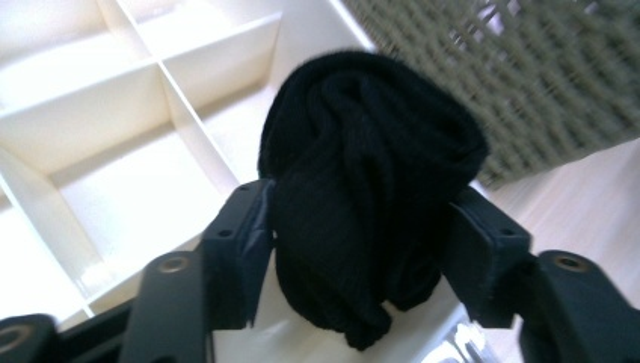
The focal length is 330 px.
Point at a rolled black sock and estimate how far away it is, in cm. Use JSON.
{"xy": [370, 188], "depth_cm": 7.9}
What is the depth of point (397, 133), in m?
0.08
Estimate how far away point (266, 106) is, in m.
0.18
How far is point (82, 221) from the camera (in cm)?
13.8
